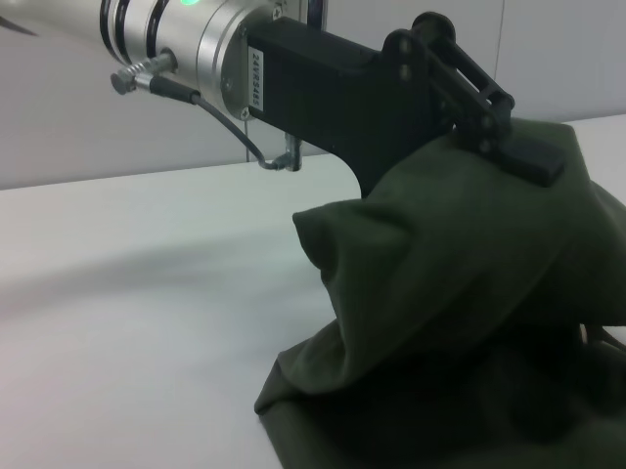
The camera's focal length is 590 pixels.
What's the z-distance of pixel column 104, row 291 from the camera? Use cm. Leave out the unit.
48
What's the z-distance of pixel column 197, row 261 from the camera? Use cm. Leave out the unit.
53
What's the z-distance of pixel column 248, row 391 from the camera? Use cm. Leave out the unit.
36
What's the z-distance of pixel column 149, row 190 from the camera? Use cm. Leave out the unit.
71
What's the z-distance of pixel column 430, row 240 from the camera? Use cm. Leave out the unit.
25
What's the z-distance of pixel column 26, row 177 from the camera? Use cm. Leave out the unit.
72
